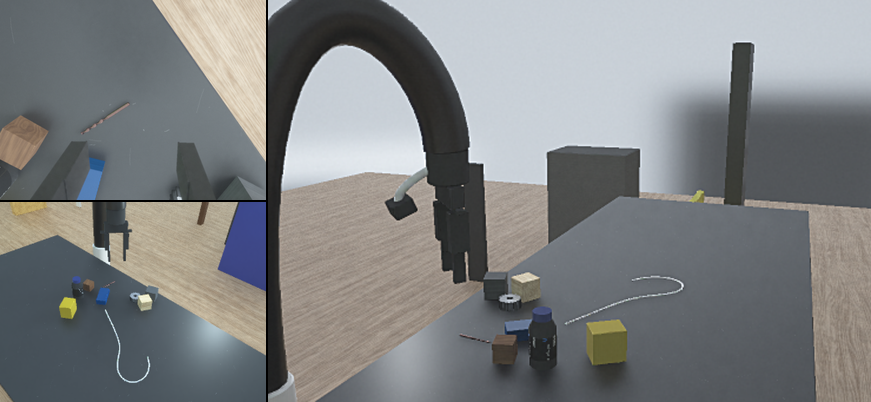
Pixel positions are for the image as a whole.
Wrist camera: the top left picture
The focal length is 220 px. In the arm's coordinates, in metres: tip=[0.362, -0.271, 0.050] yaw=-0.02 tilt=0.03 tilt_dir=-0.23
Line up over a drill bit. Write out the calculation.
Drill bit: pixel (107, 117)
Spot straight below the gripper: (137, 101)
Gap right in the image ≈ -0.033 m
Gap up in the image ≈ -0.017 m
Image right, in the arm's axes = (cos(yaw), sin(yaw)) = (cos(-0.02), sin(-0.02)) = (1.000, -0.020)
Image up, in the arm's axes = (-sin(yaw), cos(yaw)) = (0.020, 1.000)
Move = gap right · image right + gap up · image up = -0.033 · (1.000, -0.020) + (-0.017) · (0.020, 1.000) = (-0.033, -0.016) m
Goal = tip + move = (0.362, -0.271) + (-0.033, -0.016) = (0.329, -0.287) m
Distance to move = √((-0.033)² + (-0.016)²) = 0.037 m
Lined up before the move (within 0.02 m)? 0.037 ≥ 0.02, so no
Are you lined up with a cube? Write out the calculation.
Cube: pixel (248, 198)
Spot straight below the gripper: (137, 101)
Gap right in the image ≈ 0.119 m
Gap up in the image ≈ -0.097 m
Image right, in the arm's axes = (cos(yaw), sin(yaw)) = (cos(-0.02), sin(-0.02)) = (1.000, -0.020)
Image up, in the arm's axes = (-sin(yaw), cos(yaw)) = (0.020, 1.000)
Move = gap right · image right + gap up · image up = 0.119 · (1.000, -0.020) + (-0.097) · (0.020, 1.000) = (0.117, -0.099) m
Goal = tip + move = (0.362, -0.271) + (0.117, -0.099) = (0.479, -0.370) m
Distance to move = √(0.117² + (-0.099)²) = 0.153 m
Lined up (within 0.02 m)? 0.153 ≥ 0.02, so no
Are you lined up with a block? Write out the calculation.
Block: pixel (88, 190)
Spot straight below the gripper: (137, 101)
Gap right in the image ≈ -0.055 m
Gap up in the image ≈ -0.098 m
Image right, in the arm's axes = (cos(yaw), sin(yaw)) = (cos(-0.02), sin(-0.02)) = (1.000, -0.020)
Image up, in the arm's axes = (-sin(yaw), cos(yaw)) = (0.020, 1.000)
Move = gap right · image right + gap up · image up = -0.055 · (1.000, -0.020) + (-0.098) · (0.020, 1.000) = (-0.057, -0.097) m
Goal = tip + move = (0.362, -0.271) + (-0.057, -0.097) = (0.305, -0.368) m
Distance to move = √((-0.057)² + (-0.097)²) = 0.113 m
Lined up (within 0.02 m)? 0.113 ≥ 0.02, so no
